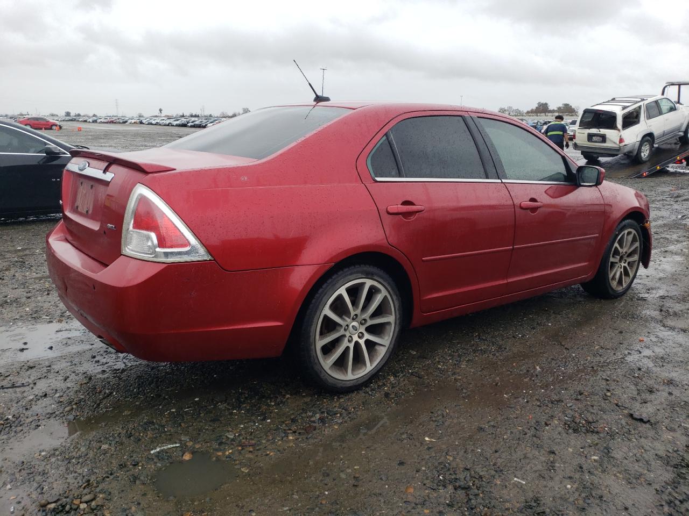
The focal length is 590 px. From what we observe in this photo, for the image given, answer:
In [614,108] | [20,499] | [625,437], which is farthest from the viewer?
[614,108]

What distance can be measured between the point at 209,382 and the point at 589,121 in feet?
61.2

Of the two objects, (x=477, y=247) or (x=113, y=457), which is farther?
(x=477, y=247)

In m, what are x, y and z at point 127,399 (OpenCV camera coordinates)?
(-1.16, 0.76, 3.14)

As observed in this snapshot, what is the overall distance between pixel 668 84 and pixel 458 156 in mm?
20781

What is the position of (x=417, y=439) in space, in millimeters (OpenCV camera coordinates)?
(349, 868, 2801)

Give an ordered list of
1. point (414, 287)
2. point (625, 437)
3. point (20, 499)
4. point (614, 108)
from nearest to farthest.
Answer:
point (20, 499)
point (625, 437)
point (414, 287)
point (614, 108)

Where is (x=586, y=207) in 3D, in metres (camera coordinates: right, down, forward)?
(1.84, -0.38, 4.45)

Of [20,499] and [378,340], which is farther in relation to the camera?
[378,340]

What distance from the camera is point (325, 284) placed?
2998 millimetres

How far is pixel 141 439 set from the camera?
9.01ft

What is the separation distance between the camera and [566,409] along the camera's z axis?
3.11 meters

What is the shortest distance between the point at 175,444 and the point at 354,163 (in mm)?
1678

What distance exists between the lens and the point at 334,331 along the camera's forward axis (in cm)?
314

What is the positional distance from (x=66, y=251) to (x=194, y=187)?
0.99 m

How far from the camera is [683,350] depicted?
3.96 metres

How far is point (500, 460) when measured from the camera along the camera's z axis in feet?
8.64

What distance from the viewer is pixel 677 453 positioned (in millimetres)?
2719

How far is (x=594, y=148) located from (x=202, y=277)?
18.7 m

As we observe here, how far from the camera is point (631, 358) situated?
3814 millimetres

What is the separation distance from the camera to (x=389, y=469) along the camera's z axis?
255 cm

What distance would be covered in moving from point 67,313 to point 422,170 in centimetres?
296

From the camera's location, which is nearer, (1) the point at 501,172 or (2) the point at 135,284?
(2) the point at 135,284
